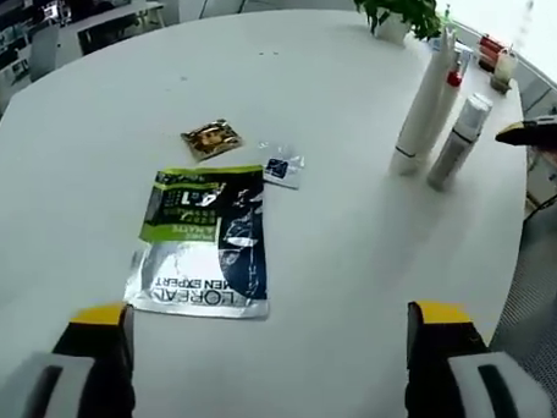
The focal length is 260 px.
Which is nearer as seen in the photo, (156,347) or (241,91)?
(156,347)

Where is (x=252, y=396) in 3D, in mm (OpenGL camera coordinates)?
(-17, -135, -148)

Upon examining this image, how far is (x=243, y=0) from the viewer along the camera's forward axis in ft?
3.526

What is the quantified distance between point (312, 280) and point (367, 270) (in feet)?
0.167

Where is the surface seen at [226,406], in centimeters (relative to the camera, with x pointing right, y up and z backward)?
(-3.5, -14.1, -14.1)

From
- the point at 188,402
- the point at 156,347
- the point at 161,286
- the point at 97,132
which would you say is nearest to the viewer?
the point at 188,402

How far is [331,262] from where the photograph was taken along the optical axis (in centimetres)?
21.9

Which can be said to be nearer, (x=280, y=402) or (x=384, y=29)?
(x=280, y=402)

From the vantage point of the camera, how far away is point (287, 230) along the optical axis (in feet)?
0.780

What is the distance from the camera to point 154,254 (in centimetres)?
20.7

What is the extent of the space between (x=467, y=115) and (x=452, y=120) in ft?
0.876

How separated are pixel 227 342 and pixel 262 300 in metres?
0.044

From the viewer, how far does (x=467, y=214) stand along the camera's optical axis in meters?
0.260

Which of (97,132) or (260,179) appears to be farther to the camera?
(97,132)

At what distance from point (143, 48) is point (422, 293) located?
0.855 metres

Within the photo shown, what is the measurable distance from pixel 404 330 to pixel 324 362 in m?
0.074

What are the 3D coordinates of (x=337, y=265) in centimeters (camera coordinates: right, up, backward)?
(5.2, -5.0, -21.8)

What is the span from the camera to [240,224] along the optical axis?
23.4cm

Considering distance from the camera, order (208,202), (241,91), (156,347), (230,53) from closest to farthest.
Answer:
(156,347)
(208,202)
(241,91)
(230,53)

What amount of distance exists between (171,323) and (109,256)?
91mm

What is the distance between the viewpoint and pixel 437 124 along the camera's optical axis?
25.6 centimetres

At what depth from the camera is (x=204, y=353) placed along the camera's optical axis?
0.164 m

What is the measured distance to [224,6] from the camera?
3.162 feet
